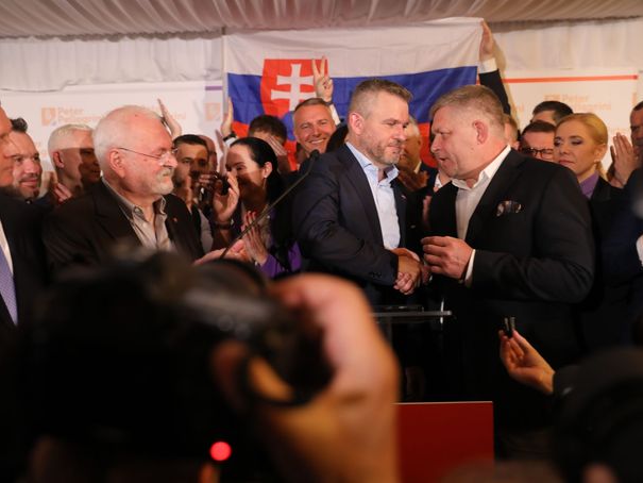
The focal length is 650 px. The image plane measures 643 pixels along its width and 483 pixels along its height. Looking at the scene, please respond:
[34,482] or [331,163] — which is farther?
[331,163]

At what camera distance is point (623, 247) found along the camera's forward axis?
248 centimetres

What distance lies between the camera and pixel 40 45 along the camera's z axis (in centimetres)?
746

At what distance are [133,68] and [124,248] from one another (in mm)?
7517

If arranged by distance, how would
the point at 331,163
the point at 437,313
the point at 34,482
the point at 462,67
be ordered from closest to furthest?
the point at 34,482 → the point at 437,313 → the point at 331,163 → the point at 462,67

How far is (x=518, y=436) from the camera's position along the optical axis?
2.18 m

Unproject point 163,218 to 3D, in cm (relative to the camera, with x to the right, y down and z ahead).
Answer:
(-72, -10, 293)

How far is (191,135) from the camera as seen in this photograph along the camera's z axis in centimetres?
546

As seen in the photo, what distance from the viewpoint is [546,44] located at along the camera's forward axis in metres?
7.04

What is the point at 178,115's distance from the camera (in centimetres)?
741

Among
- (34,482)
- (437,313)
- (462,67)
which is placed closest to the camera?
(34,482)

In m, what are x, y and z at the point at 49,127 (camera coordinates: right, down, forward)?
(-3.19, -1.34, 7.52)

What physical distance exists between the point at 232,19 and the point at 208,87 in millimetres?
991

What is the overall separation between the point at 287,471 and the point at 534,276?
2229 mm

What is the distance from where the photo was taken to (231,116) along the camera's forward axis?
22.3 feet

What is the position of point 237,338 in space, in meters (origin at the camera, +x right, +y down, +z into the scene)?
(-0.05, 0.06, 0.41)

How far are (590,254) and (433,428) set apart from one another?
146 centimetres

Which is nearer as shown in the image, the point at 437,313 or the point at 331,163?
the point at 437,313

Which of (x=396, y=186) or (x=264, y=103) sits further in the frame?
(x=264, y=103)

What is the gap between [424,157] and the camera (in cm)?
677

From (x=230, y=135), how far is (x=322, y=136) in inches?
65.4

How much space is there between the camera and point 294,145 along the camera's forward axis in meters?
6.79

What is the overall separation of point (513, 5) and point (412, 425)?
5.91m
